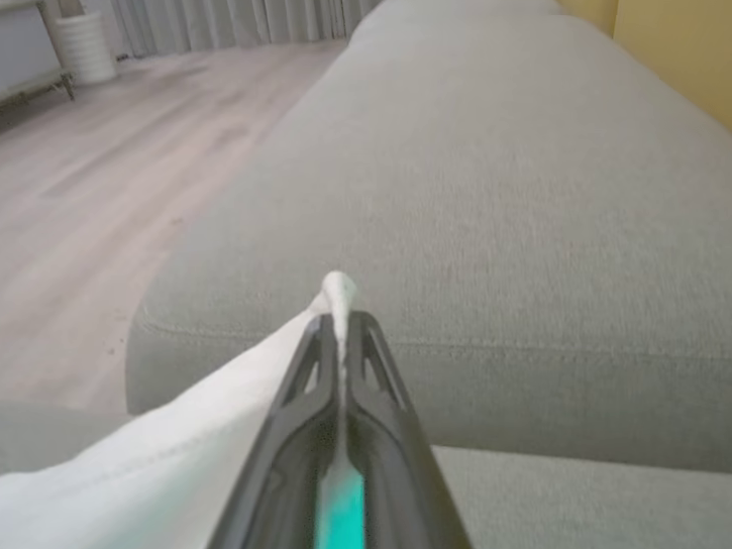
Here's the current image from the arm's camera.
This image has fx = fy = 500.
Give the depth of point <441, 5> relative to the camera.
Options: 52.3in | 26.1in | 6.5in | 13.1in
52.3in
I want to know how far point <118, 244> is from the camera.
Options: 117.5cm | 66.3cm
117.5cm
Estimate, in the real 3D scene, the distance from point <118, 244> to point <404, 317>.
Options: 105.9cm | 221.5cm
105.9cm
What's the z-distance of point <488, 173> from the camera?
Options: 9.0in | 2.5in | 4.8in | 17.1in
17.1in
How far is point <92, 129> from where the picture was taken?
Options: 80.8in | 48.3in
80.8in
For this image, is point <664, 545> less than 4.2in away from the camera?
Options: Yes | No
No
